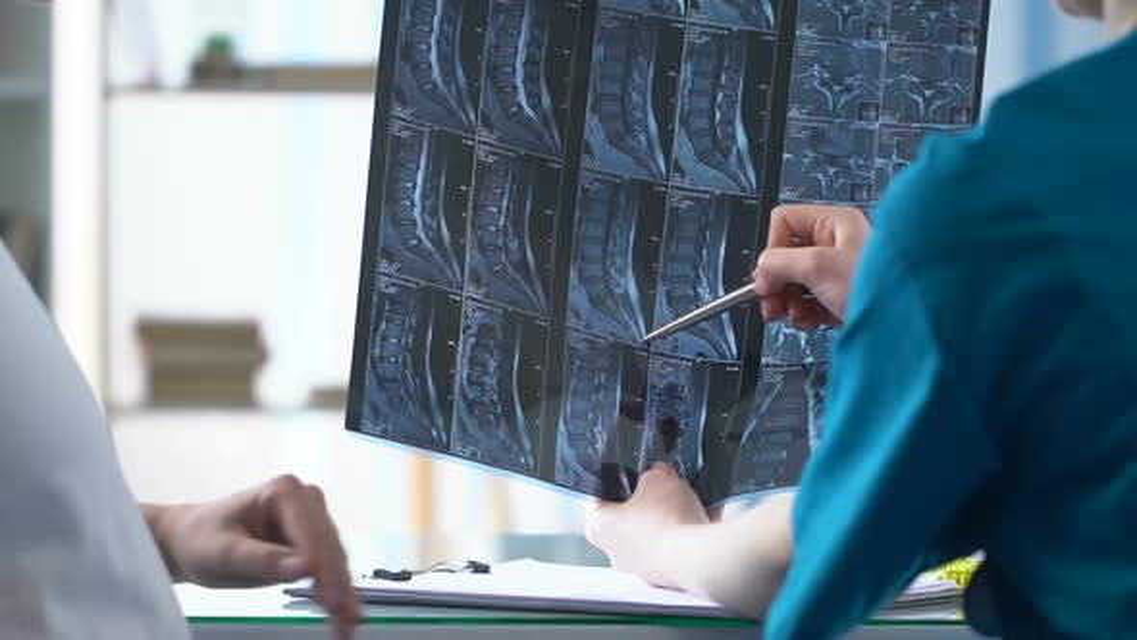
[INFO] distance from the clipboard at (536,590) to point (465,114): 0.3 m
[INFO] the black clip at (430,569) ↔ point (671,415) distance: 0.2 m
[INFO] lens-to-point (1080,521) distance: 1.3 m
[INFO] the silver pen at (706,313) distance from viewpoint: 1.8 m
